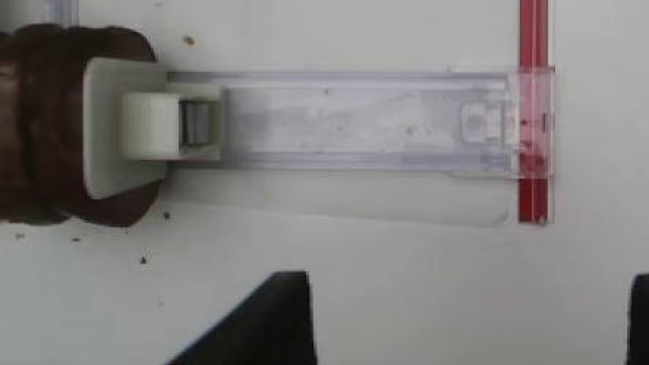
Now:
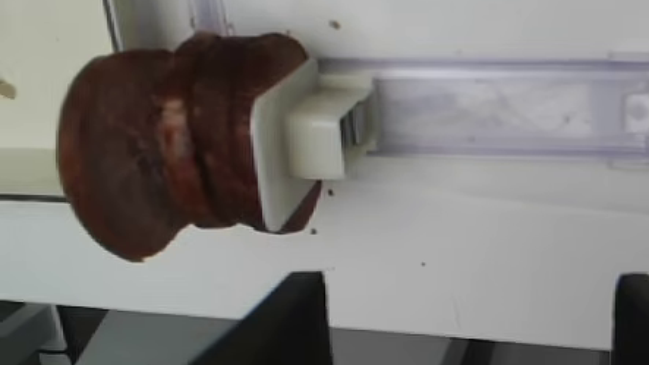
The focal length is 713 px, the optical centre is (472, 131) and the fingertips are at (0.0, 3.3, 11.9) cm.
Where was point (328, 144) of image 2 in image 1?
[165, 120]
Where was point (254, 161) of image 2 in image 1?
[82, 126]
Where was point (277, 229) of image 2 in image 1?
[100, 199]
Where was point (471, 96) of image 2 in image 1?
[318, 108]
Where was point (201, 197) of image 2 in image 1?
[19, 167]
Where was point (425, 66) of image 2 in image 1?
[274, 77]
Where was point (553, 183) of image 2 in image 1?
[395, 197]
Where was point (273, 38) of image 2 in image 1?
[120, 30]
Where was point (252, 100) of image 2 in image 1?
[87, 63]
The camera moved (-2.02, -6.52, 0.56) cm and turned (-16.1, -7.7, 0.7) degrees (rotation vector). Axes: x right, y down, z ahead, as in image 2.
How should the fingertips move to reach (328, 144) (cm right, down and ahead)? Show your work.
Same point in image 1: (165, 120)
Lens distortion: small
Corrected for the turn = (165, 120) rotated by (16.1, 7.7, -0.7) degrees = (262, -78)
Parallax in y = -78 - 144 = -222 px
Pixels from centre = -78 - 131 = -209 px
Depth = (focal length × move down - pixels from centre × move ahead) / parallax = (713 × (-6.52) - (-209) × 0.56) / (-222) = (-4648.76 - (-117.04)) / (-222) = -4531.72 / (-222) = 20.4 cm
Right of the camera = (x - centre x) × depth / focal length = (328 - 472) × 20.4 / 713 = -4.1 cm
Down from the camera = (y - centre y) × depth / focal length = (144 - 131) × 20.4 / 713 = 0.4 cm
From the fingertips = (right, down, depth) - fingertips = (-4.1, 0.4, 20.4) - (0.0, 3.3, 11.9) = (-4.1, -2.9, 8.5) cm
Between the fingers? no
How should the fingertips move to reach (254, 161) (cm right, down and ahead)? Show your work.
Same point in image 1: (82, 126)
Lens distortion: small
Corrected for the turn = (82, 126) rotated by (16.1, 7.7, -0.7) degrees = (185, -69)
Parallax in y = -69 - 161 = -230 px
Pixels from centre = -69 - 131 = -200 px
Depth = (focal length × move down - pixels from centre × move ahead) / parallax = (713 × (-6.52) - (-200) × 0.56) / (-230) = (-4648.76 - (-112)) / (-230) = -4536.76 / (-230) = 19.7 cm
Right of the camera = (x - centre x) × depth / focal length = (254 - 472) × 19.7 / 713 = -6.0 cm
Down from the camera = (y - centre y) × depth / focal length = (161 - 131) × 19.7 / 713 = 0.8 cm
From the fingertips = (right, down, depth) - fingertips = (-6.0, 0.8, 19.7) - (0.0, 3.3, 11.9) = (-6.0, -2.5, 7.8) cm
Between the fingers? no
